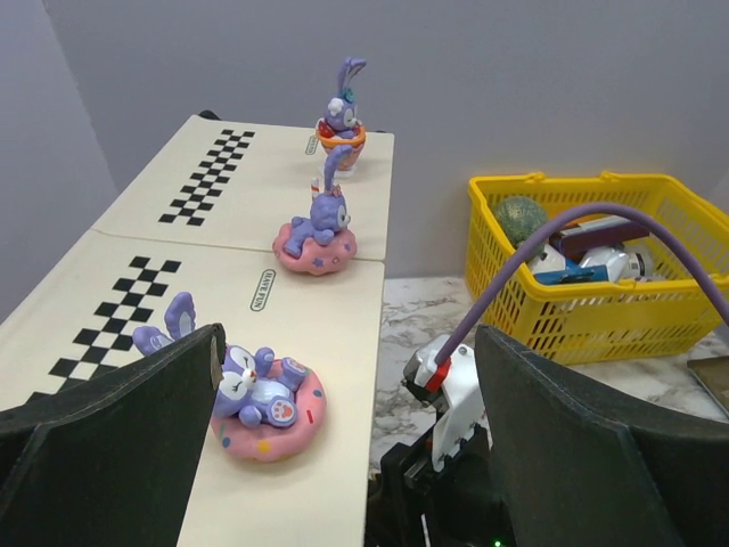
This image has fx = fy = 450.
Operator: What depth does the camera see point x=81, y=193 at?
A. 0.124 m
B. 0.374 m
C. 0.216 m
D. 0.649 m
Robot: D
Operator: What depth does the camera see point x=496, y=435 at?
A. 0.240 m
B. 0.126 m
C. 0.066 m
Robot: B
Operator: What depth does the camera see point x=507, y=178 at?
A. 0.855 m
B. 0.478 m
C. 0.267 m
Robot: A
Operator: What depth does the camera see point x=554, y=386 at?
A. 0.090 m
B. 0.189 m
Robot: A
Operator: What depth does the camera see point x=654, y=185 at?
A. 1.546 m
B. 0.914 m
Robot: B
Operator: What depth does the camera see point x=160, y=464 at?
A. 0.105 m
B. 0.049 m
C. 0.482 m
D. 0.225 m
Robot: A
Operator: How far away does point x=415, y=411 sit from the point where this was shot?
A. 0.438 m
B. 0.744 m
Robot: B
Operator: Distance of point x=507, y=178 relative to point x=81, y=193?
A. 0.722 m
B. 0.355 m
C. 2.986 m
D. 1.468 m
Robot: A
